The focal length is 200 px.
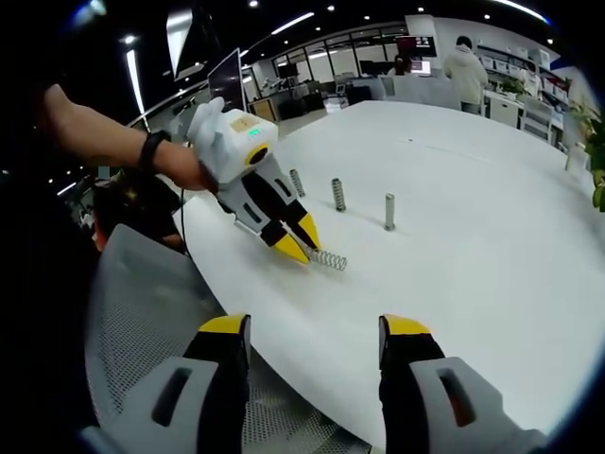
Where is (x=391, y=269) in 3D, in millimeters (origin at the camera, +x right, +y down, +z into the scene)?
(101, 47, 231)

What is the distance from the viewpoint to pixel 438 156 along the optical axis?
15.29 inches

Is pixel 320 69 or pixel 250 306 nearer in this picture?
pixel 250 306

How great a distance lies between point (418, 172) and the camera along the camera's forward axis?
1.177 ft

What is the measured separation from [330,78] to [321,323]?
6.193 meters

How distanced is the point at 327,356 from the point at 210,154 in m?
0.225

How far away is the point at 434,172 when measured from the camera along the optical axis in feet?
1.135

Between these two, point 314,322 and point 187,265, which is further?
point 187,265

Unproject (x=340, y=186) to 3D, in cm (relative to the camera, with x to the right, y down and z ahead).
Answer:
(4.7, -6.8, 29.9)

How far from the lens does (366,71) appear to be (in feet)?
12.616

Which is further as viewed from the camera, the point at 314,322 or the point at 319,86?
the point at 319,86

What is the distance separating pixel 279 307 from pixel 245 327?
148 millimetres

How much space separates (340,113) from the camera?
86.5 cm

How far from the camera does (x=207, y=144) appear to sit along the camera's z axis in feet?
0.465

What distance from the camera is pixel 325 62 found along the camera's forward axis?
4.158m

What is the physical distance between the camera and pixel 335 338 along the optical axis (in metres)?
0.190

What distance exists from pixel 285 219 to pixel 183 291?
0.726ft

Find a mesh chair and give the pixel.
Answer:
(142, 313)
